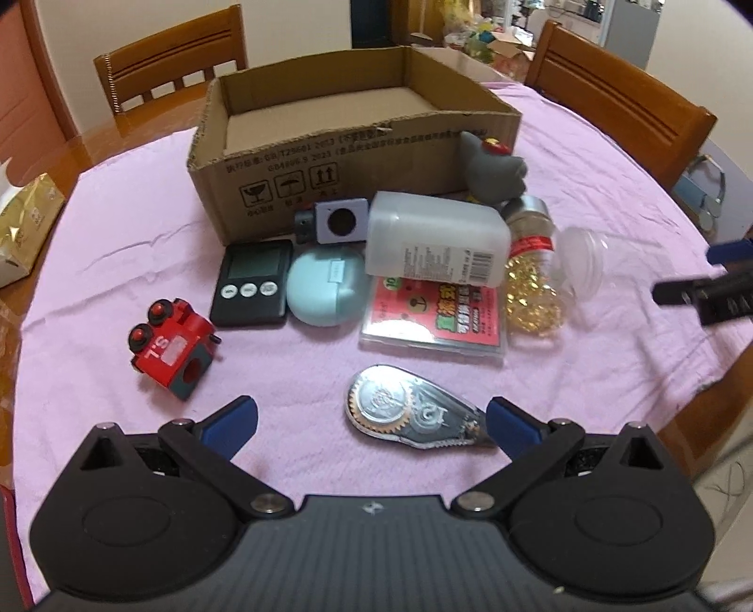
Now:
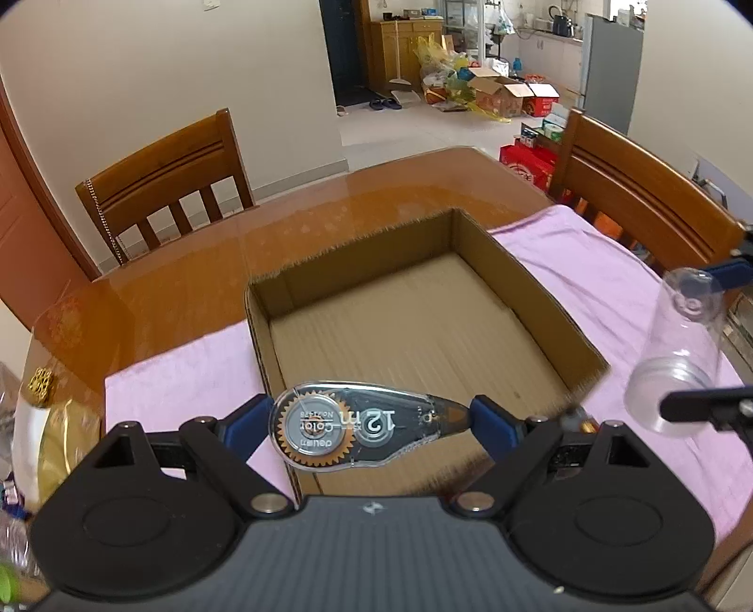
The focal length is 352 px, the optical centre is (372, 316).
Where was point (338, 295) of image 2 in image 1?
[295, 103]
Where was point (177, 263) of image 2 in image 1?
[169, 104]
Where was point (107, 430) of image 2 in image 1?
[67, 207]
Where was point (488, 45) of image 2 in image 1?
[516, 16]
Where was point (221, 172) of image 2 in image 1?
[225, 56]
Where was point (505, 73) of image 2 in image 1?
[527, 42]
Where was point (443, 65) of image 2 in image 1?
[466, 26]
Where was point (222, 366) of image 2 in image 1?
[181, 148]
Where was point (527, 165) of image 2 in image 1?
hidden
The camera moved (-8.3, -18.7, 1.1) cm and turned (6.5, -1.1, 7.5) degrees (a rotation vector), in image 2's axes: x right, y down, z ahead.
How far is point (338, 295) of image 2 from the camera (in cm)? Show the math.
Match in image 1: (295, 103)
Lens distortion: too large to triangulate
Estimated depth ≈ 39.6 cm
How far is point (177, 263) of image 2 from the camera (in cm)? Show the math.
Match in image 1: (169, 104)
Lens distortion: too large to triangulate
Estimated depth ≈ 49.0 cm
